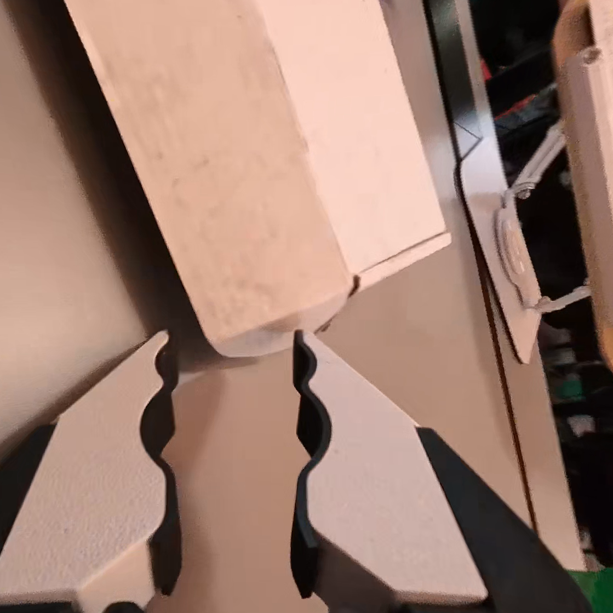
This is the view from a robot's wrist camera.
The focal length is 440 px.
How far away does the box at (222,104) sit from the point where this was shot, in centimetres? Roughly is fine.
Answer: 14 cm.
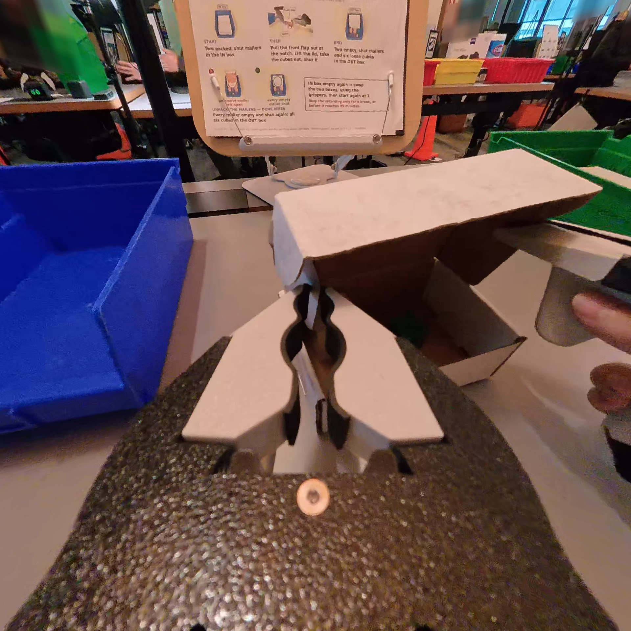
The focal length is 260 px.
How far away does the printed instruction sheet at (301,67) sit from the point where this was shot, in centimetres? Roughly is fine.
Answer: 37 cm.
